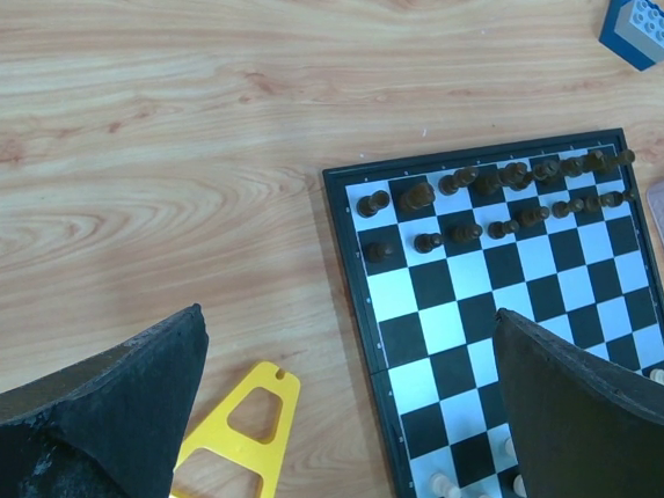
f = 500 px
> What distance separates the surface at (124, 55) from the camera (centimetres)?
37.0 cm
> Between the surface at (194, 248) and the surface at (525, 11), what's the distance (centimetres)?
39.4 cm
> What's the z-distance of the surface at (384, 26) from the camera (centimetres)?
43.9 cm
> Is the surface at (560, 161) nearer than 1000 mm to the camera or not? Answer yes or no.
Yes
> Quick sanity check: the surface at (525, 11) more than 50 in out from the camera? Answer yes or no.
No
